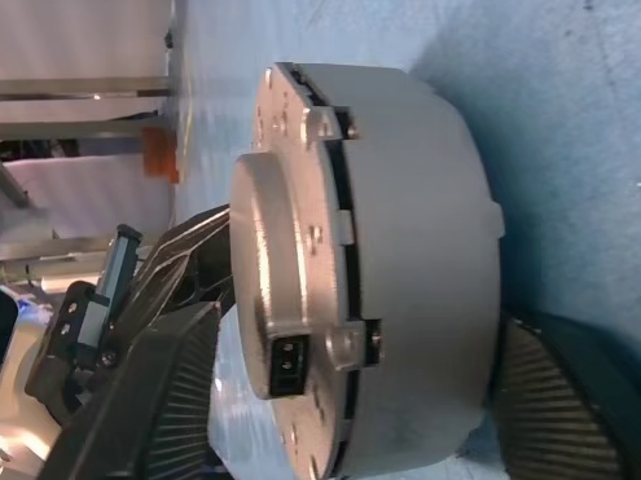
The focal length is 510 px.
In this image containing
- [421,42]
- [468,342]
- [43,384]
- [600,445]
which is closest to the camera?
[600,445]

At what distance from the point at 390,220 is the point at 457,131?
22mm

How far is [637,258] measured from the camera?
0.075 metres

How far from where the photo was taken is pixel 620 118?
76 mm

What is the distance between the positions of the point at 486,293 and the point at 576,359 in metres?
0.017

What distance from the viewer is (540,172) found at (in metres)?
0.089

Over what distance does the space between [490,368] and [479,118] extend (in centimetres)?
4.9

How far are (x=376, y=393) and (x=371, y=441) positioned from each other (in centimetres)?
1.2

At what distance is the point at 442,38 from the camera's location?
0.116 m

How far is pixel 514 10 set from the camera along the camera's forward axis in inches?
3.69

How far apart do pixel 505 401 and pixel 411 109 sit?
0.052 metres

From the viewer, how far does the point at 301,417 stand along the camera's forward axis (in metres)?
0.104

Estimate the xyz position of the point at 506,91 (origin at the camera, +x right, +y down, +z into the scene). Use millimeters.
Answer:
(34, -27, 96)

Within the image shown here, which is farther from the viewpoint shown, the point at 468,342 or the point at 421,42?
the point at 421,42

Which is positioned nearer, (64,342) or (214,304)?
(214,304)

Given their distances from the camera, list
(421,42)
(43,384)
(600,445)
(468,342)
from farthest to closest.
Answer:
(43,384)
(421,42)
(468,342)
(600,445)

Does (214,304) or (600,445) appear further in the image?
(214,304)

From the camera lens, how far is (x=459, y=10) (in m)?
0.109

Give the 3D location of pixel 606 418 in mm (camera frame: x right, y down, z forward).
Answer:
(35, 22, 64)

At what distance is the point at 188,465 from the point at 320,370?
0.027 meters

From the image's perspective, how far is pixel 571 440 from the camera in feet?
0.226

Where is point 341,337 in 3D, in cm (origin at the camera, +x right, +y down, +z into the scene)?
(0.3, 1.5, 8.1)

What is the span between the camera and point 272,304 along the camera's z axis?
0.091 metres
